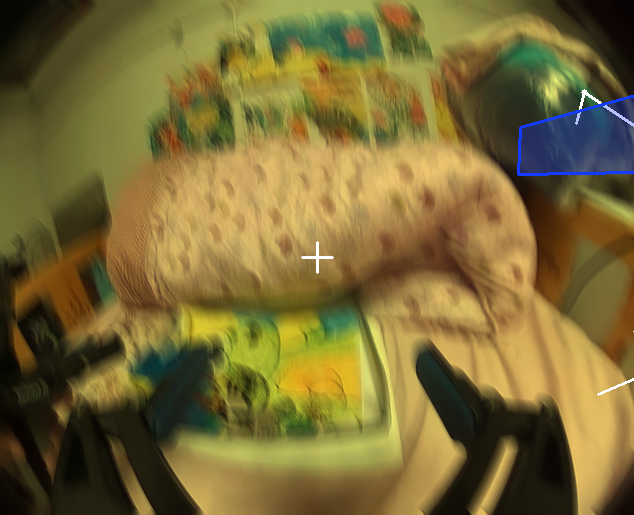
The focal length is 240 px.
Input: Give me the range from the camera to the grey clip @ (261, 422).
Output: 213 millimeters
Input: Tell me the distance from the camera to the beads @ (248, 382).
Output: 308 millimeters
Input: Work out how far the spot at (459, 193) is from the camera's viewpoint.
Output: 252 millimeters
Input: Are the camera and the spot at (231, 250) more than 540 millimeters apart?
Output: no
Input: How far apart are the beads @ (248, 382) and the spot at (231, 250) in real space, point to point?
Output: 193 millimeters
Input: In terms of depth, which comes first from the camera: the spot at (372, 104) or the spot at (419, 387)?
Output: the spot at (419, 387)
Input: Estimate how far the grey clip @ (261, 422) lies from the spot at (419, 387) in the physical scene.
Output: 187 millimeters
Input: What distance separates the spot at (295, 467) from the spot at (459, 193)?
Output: 367 millimeters
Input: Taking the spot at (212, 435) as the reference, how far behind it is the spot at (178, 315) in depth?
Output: 204 millimeters
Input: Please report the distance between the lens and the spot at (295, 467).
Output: 195 millimeters
